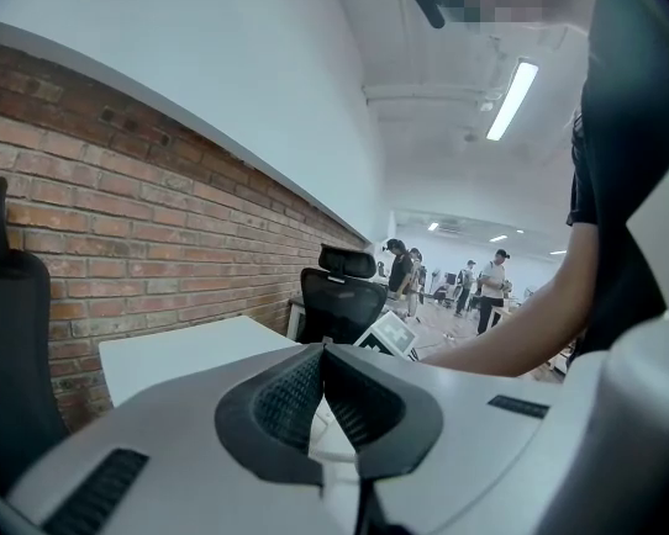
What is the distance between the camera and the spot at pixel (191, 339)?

0.53 metres.

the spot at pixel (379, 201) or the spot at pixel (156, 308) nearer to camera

The spot at pixel (156, 308).

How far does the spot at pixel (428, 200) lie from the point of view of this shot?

2.92 metres.

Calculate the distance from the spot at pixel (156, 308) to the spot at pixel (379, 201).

3.15 metres.

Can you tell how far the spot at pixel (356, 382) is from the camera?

0.08 metres.

